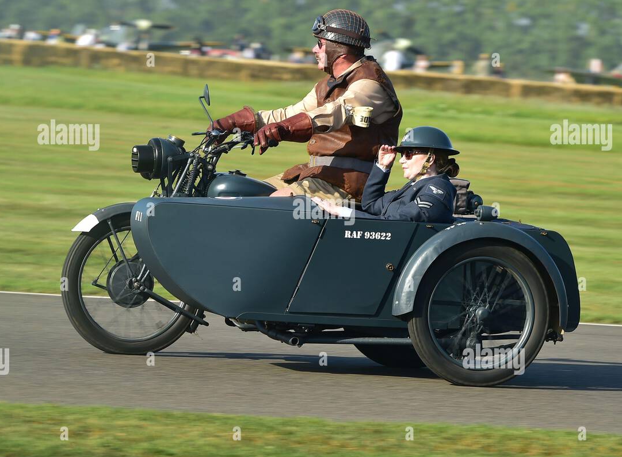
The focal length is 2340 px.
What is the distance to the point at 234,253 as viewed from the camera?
12.5m

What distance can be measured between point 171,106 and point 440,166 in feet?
174

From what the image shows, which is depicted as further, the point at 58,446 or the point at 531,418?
the point at 531,418

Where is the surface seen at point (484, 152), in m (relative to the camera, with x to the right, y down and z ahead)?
(4.03, -1.78, 54.42)

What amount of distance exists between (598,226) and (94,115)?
28.7 meters

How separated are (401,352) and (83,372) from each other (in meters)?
2.51

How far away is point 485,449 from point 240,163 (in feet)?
113

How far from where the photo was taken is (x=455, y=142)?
58.5 metres

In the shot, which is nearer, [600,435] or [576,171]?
[600,435]

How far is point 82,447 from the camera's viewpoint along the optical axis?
946 centimetres

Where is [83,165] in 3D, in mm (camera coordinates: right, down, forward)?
(-3987, -1108, 40933)

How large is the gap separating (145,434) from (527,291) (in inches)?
135

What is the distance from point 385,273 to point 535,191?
2927cm

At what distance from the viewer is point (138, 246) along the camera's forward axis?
41.5 feet

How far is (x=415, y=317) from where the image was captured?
493 inches

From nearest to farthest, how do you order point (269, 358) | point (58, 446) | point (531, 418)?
point (58, 446) → point (531, 418) → point (269, 358)

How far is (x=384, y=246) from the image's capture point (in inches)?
496

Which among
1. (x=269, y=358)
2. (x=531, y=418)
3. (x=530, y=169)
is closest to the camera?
(x=531, y=418)

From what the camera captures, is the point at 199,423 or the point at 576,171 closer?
the point at 199,423

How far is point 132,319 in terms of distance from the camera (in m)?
13.6

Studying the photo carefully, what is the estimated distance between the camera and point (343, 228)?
41.0 feet

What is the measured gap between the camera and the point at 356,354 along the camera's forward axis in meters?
15.2

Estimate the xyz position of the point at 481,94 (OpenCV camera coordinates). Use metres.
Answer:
(5.75, -4.53, 78.92)
